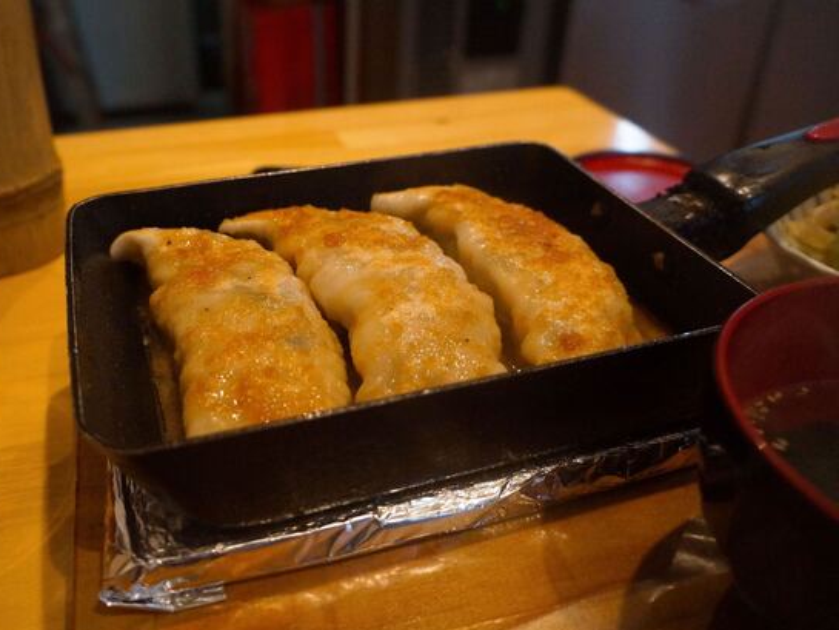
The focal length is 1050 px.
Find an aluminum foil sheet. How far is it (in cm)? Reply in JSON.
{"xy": [239, 555], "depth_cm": 26.7}
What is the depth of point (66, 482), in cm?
30.9
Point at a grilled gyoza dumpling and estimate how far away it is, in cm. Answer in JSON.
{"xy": [387, 296], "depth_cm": 31.3}
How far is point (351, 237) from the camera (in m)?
0.342
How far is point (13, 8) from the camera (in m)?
0.367
